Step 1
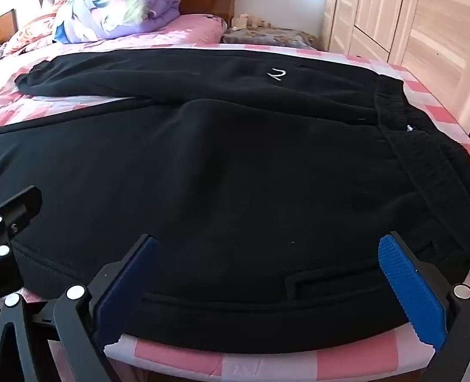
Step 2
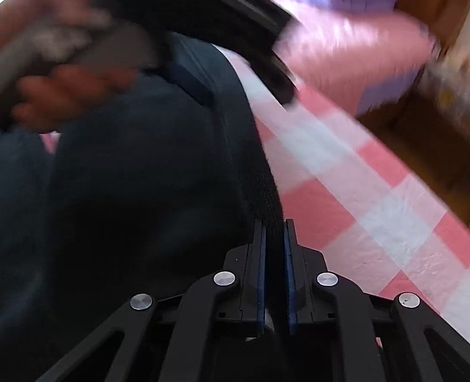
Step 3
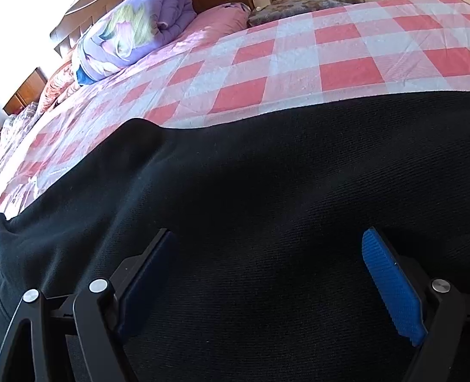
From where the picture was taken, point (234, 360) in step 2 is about 0.138 metres away.
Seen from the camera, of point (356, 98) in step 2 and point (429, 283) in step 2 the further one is point (356, 98) in step 2.
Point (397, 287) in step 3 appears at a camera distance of 0.071 metres.
